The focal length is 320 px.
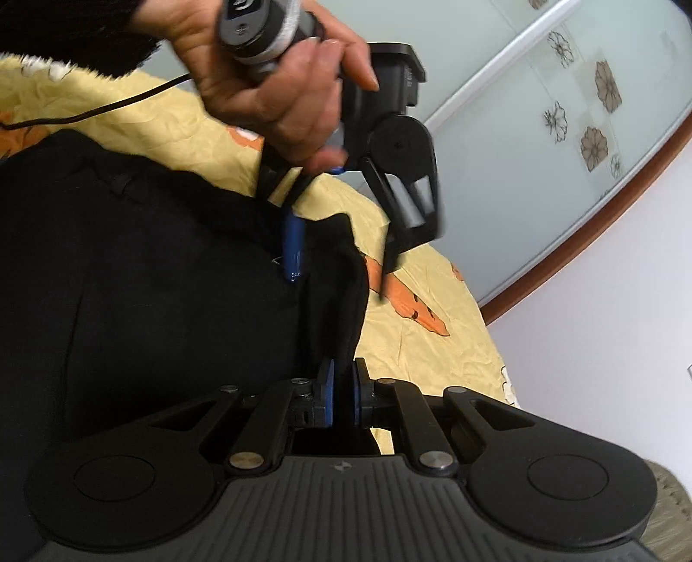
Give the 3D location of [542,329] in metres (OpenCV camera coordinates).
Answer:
(0.816, 0.140, 1.188)

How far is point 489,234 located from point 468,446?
113.1cm

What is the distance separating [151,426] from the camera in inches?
2.42

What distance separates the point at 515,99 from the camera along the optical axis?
2.255ft

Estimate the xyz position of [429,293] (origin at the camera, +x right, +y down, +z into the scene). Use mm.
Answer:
(124, -4, 490)

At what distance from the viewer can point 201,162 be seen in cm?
28.8

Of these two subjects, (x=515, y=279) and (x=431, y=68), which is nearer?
(x=431, y=68)

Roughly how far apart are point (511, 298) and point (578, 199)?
0.517 m

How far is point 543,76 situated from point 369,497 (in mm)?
1027

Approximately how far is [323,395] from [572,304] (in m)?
1.376

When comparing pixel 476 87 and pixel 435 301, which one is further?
pixel 476 87

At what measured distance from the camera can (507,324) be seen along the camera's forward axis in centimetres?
130.5

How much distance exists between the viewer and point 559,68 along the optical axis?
1.969ft

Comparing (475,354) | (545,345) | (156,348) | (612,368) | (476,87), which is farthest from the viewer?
(545,345)

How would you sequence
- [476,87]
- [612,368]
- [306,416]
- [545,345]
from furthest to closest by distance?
[545,345]
[612,368]
[476,87]
[306,416]

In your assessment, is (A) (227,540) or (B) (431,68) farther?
(B) (431,68)

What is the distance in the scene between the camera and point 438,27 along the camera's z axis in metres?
0.499

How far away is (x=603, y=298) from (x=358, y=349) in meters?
1.255

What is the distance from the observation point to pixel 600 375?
3.048 feet

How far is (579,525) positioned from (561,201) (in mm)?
1264

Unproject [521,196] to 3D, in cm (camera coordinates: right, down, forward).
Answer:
(58.2, -33.7, 94.8)

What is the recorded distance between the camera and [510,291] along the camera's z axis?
1.278m

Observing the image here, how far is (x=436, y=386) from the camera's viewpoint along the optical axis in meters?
0.328
